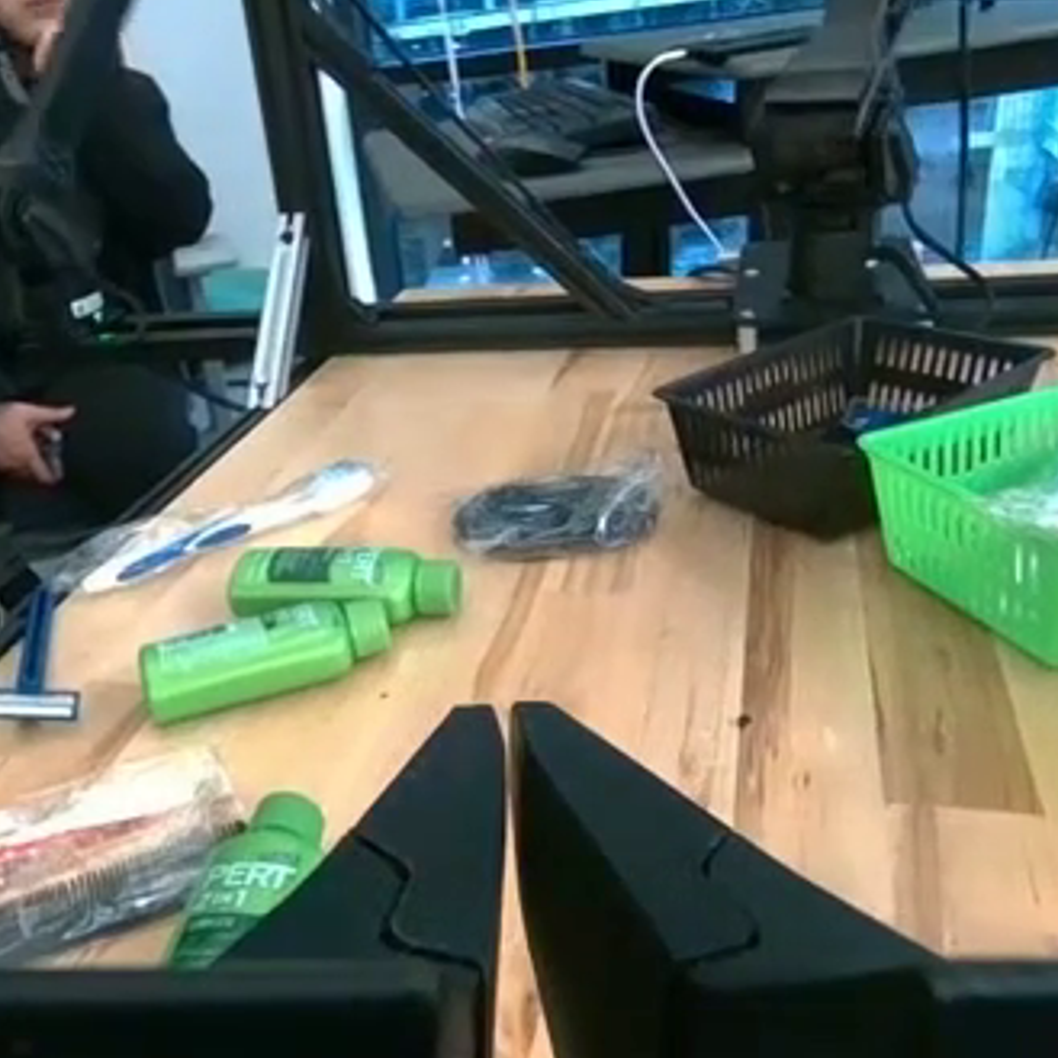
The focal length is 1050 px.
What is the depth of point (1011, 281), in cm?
72.6
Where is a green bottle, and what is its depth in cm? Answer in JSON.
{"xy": [258, 657], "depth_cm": 40.3}
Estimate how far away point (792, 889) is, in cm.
6.6
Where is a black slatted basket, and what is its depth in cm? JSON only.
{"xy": [866, 355], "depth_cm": 58.2}
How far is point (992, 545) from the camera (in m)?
0.37
